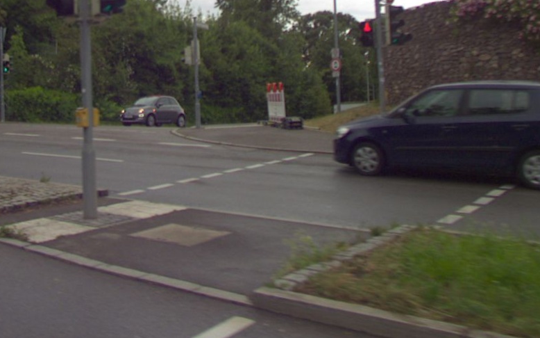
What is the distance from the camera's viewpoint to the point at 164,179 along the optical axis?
11270 millimetres

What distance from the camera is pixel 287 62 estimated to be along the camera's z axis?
50.3 metres

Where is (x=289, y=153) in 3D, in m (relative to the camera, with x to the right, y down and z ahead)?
(0.38, -0.33, 15.06)

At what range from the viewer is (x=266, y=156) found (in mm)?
14570

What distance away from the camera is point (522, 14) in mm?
18473

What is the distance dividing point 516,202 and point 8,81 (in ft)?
96.3

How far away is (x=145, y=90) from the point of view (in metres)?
39.3

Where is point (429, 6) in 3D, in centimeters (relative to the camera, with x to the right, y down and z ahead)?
(433, -437, 1997)

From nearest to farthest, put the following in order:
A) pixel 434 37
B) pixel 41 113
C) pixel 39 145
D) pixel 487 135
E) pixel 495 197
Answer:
pixel 495 197 < pixel 487 135 < pixel 39 145 < pixel 434 37 < pixel 41 113

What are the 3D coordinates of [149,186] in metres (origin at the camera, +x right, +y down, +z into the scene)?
(-1.81, 0.27, 10.44)

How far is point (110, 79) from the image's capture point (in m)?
37.1

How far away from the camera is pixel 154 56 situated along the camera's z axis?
40072mm

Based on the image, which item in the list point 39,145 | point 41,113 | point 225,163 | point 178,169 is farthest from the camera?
point 41,113

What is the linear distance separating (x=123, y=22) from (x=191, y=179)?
34.7 meters

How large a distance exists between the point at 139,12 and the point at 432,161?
3533 cm

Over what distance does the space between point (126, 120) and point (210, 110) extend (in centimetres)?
1345

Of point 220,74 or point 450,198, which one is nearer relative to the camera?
point 450,198

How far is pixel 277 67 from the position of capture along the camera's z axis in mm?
49285

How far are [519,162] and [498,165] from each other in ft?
0.89

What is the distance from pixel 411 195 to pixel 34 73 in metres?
27.4

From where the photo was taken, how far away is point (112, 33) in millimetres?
40120

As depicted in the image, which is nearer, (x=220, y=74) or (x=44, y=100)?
(x=44, y=100)
